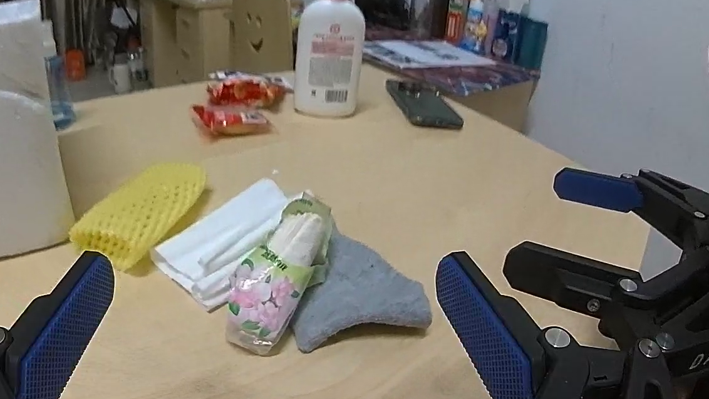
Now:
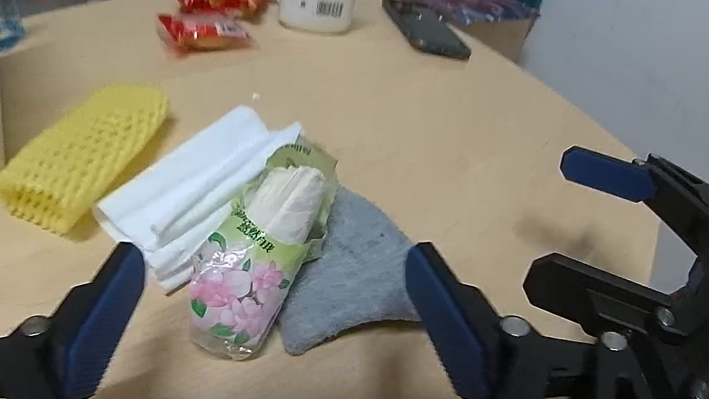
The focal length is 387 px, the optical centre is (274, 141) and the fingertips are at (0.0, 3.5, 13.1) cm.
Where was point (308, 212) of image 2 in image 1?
[311, 243]
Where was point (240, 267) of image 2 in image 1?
[264, 280]
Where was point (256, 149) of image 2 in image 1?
[276, 209]
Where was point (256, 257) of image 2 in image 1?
[275, 273]
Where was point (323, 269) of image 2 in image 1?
[326, 291]
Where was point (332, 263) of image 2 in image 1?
[333, 286]
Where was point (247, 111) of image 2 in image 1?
[269, 182]
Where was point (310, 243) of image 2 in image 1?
[314, 268]
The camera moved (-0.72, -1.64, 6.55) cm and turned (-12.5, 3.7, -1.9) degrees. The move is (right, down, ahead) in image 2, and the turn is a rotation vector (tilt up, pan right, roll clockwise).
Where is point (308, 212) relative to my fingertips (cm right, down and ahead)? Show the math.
Same point in image 1: (311, 243)
Lens distortion: small
With the camera's turn undone = (311, 243) rotated by (12.5, -3.7, 1.9) degrees = (283, 157)
Shift in y = 157 − 212 = -55 px
Pixels from centre = 157 − 141 = 16 px
Depth = (focal length × move down − pixels from centre × move ahead) / shift = (387 × (-1.64) − 16 × 6.55) / (-55) = (-634.68 − 104.8) / (-55) = -739.48 / (-55) = 13.4 cm
Right of the camera = (x − centre x) × depth / focal length = (308 − 274) × 13.4 / 387 = 1.2 cm
Down from the camera = (y − centre y) × depth / focal length = (212 − 141) × 13.4 / 387 = 2.5 cm
Offset = (right, down, depth) − fingertips = (1.2, 2.5, 13.4) − (0.0, 3.5, 13.1) = (1.2, -1.0, 0.3) cm
Between the fingers? maybe
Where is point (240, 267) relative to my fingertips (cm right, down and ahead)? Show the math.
Same point in image 1: (264, 280)
Lens distortion: small
With the camera's turn undone = (264, 280) rotated by (12.5, -3.7, 1.9) degrees = (237, 190)
Shift in y = 190 − 267 = -77 px
Pixels from centre = 190 − 141 = 49 px
Depth = (focal length × move down − pixels from centre × move ahead) / shift = (387 × (-1.64) − 49 × 6.55) / (-77) = (-634.68 − 320.95) / (-77) = -955.63 / (-77) = 12.4 cm
Right of the camera ≈ -1.1 cm
Down from the camera ≈ 4.2 cm
Offset = (right, down, depth) − fingertips = (-1.1, 4.2, 12.4) − (0.0, 3.5, 13.1) = (-1.1, 0.7, -0.7) cm
Between the fingers? yes
